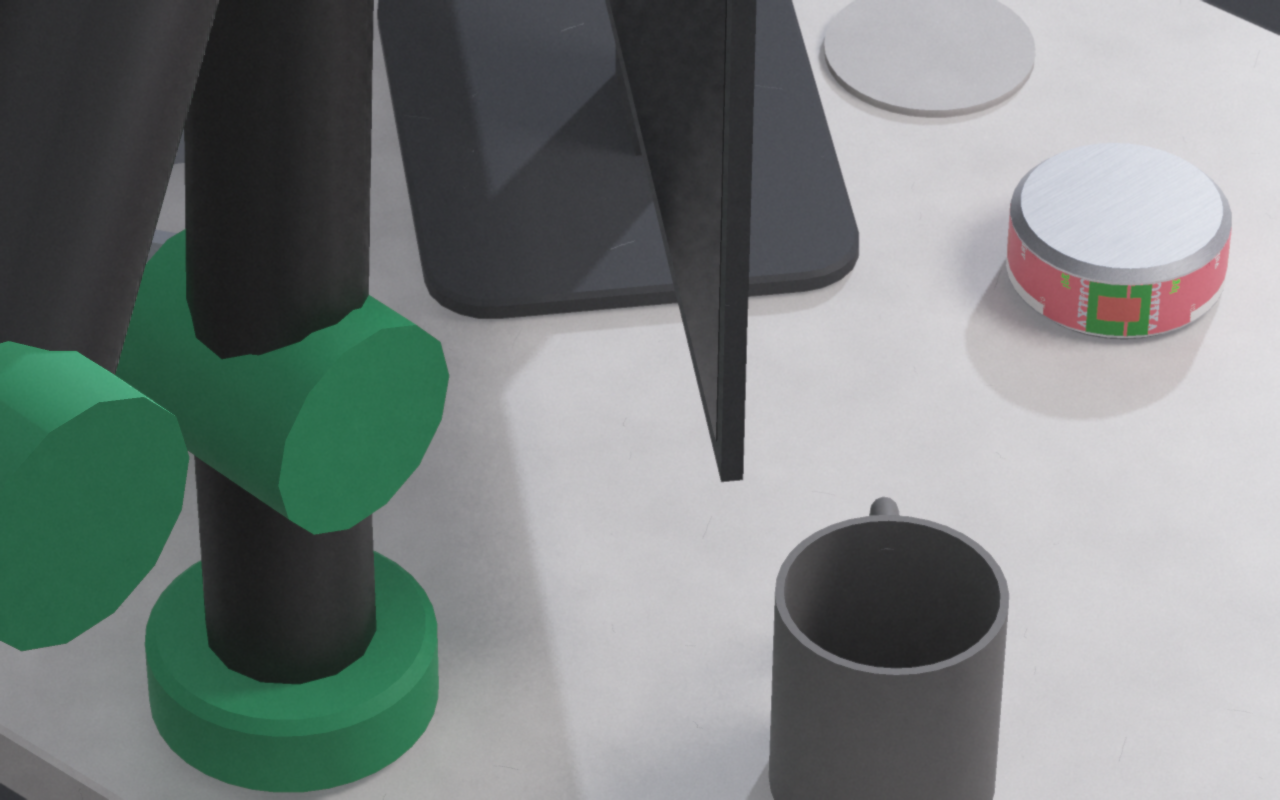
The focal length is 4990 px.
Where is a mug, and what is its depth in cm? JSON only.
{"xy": [895, 620], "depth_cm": 172.4}
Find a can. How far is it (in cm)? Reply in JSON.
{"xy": [1118, 241], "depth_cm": 189.2}
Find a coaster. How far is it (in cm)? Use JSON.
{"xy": [930, 55], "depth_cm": 203.2}
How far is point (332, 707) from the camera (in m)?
1.698
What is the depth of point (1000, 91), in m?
2.014
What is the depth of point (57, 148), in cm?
135.0
